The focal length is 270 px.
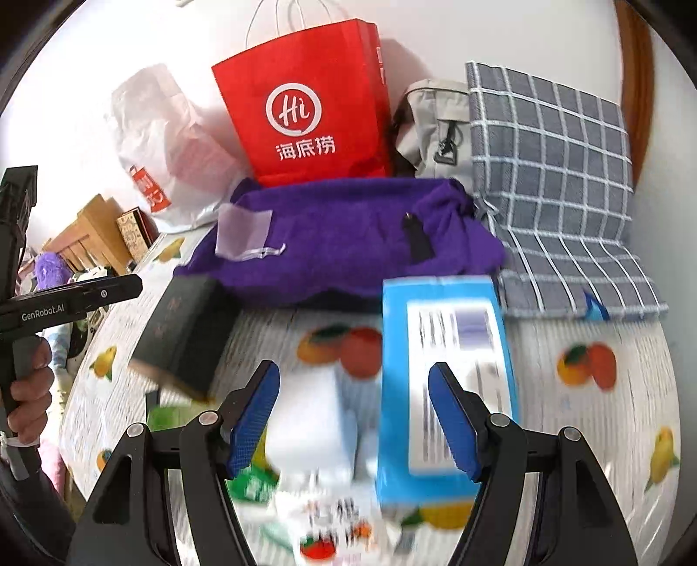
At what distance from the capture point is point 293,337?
26.0 cm

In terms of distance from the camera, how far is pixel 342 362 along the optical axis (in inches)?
9.30

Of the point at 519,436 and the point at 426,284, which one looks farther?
the point at 426,284

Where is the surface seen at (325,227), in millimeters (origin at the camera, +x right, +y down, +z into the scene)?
(-40, -93, 357)

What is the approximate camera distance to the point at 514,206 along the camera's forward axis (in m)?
0.266

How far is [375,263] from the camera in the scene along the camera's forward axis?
0.292 metres

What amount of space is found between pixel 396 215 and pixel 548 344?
0.246m

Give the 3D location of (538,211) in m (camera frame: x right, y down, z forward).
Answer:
(0.226, -0.104, 0.261)

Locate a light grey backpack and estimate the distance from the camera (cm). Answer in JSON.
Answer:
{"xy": [431, 126], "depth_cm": 30.7}

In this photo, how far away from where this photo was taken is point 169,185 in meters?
0.330

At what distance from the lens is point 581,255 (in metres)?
0.240

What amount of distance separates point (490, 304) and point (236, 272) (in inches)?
11.68

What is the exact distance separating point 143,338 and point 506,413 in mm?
320

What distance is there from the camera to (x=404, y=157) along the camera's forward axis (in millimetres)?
353

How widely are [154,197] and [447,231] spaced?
1.534 feet

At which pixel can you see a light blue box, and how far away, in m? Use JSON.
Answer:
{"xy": [396, 392], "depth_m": 0.154}

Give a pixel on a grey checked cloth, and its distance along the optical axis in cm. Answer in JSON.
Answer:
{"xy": [553, 173], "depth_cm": 23.3}

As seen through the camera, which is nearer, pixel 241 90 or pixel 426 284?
pixel 426 284

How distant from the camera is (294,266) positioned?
0.314 meters

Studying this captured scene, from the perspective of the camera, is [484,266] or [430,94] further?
[430,94]

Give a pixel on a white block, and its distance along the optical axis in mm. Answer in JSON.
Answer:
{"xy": [314, 418], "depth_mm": 154}
